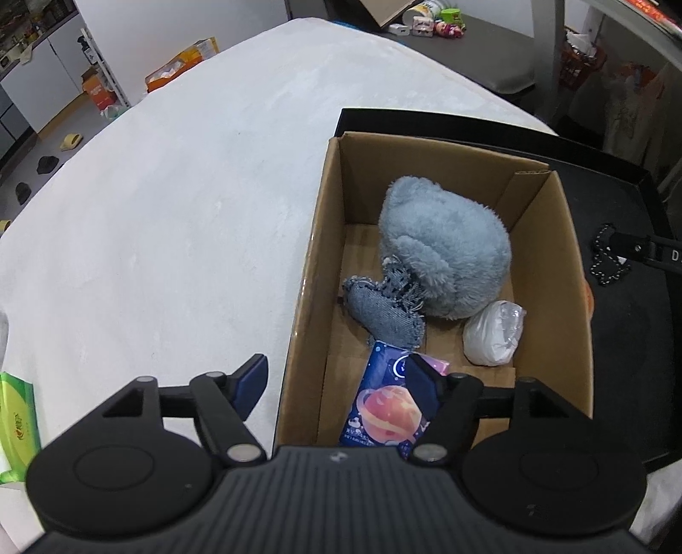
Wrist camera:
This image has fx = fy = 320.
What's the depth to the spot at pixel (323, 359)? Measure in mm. ~209 millimeters
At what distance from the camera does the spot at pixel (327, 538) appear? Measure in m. ~0.037 meters
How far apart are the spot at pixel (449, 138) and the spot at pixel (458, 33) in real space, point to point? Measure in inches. ~18.8 inches
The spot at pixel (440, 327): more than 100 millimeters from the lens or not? yes
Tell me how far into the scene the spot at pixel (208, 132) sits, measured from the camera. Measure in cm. ~37.1 centimeters
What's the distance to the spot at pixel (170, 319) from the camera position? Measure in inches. ~10.3 inches
